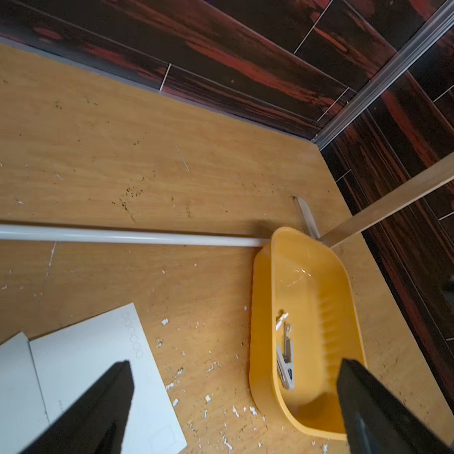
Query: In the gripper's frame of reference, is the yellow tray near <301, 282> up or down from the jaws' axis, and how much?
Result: Down: 18.6 centimetres
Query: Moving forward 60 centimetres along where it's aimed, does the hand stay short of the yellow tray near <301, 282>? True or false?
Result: False
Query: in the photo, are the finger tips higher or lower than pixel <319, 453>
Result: Higher
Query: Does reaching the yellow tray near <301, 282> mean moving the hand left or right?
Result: Right
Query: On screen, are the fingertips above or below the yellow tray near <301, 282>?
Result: Below
